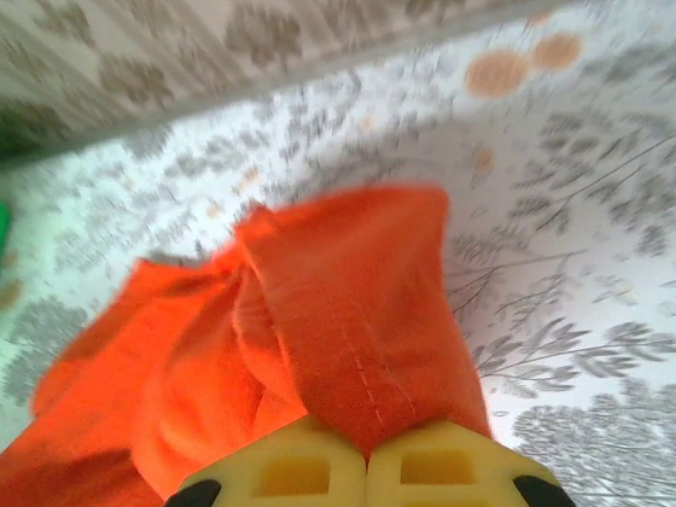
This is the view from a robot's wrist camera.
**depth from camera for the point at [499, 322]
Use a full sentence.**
The camera sees the point at [499, 322] at a depth of 25.9 cm.

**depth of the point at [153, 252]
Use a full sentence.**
Seen from the camera, the point at [153, 252] lies at a depth of 38.7 cm.

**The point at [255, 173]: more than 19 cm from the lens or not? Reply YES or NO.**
YES

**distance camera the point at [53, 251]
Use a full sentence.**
The estimated depth of the point at [53, 251] from the camera is 44.0 cm.

